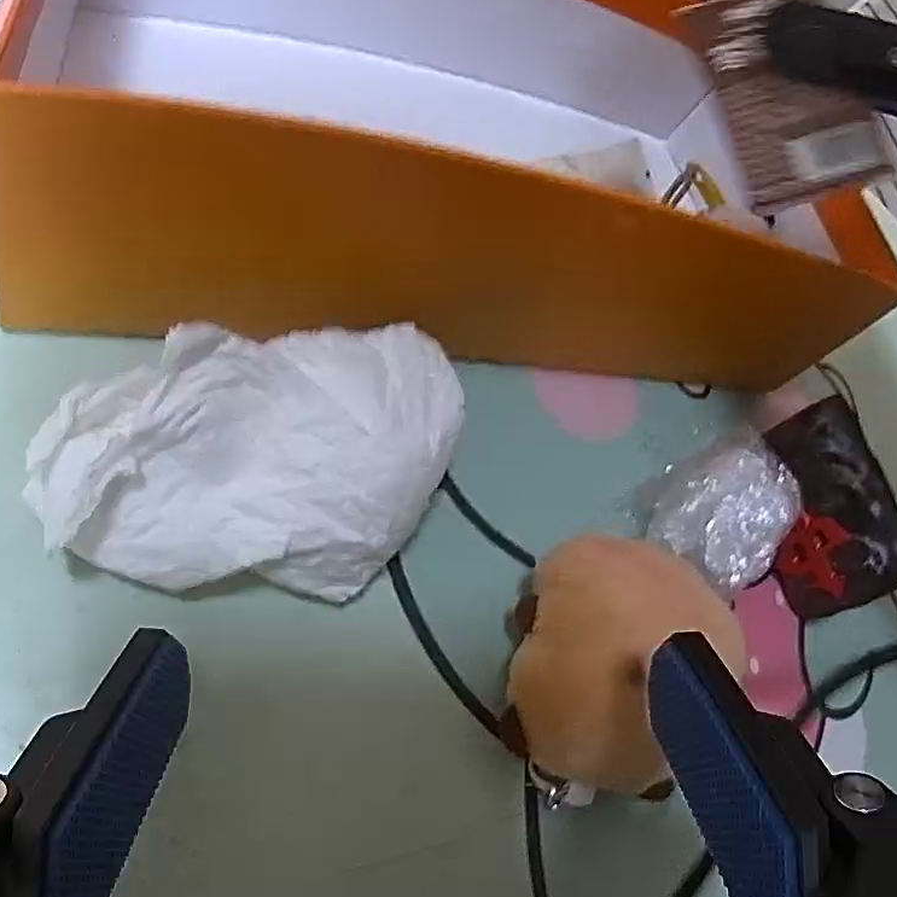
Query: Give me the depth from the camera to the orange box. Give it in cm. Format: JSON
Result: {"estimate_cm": 20.4}
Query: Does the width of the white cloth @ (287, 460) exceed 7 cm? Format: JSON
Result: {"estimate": false}
